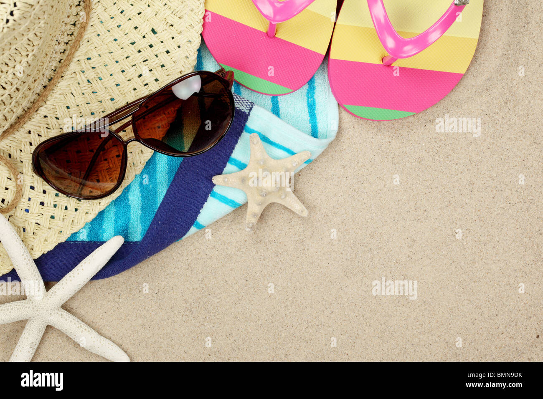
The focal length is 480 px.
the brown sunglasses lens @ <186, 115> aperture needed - 67 mm
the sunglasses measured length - 139 mm
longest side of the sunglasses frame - 141 mm
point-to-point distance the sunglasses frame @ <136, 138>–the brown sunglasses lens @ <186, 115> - 36 mm
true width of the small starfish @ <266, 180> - 71 mm
